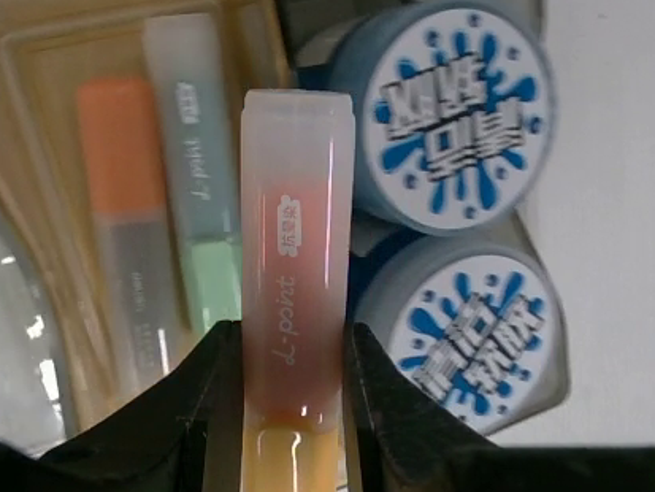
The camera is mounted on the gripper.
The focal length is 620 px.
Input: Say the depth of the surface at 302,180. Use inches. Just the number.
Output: 5.1
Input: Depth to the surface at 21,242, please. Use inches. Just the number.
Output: 8.4
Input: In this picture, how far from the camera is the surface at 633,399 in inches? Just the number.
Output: 12.5
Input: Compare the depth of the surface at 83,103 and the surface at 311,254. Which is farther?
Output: surface at 83,103
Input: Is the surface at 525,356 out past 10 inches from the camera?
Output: no
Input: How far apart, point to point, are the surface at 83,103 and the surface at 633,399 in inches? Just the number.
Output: 11.5
